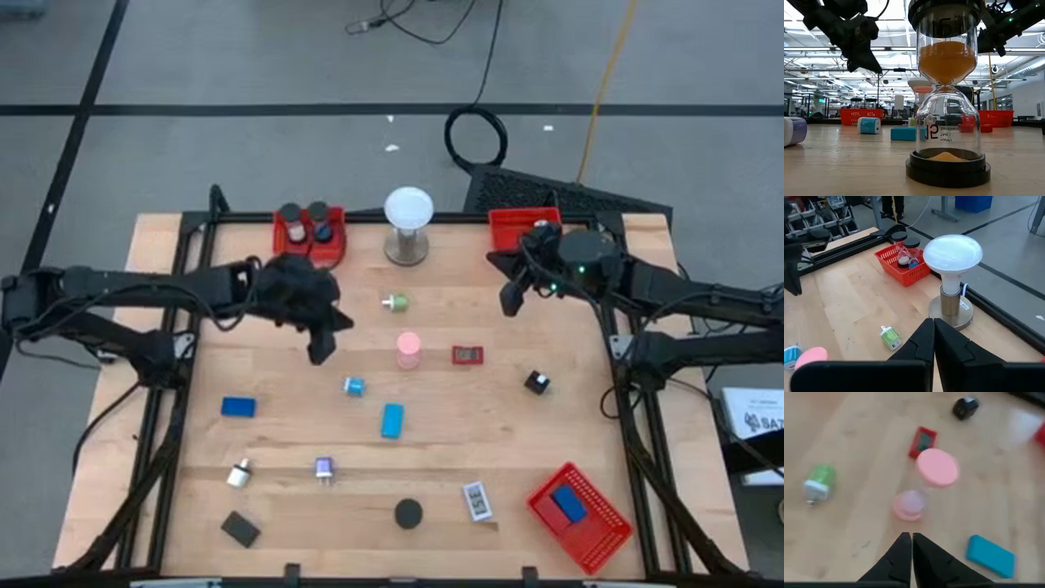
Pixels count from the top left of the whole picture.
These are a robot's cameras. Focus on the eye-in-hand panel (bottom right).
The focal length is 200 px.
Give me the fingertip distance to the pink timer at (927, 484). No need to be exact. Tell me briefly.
The separation between the fingertips and the pink timer at (927, 484) measures 9cm.
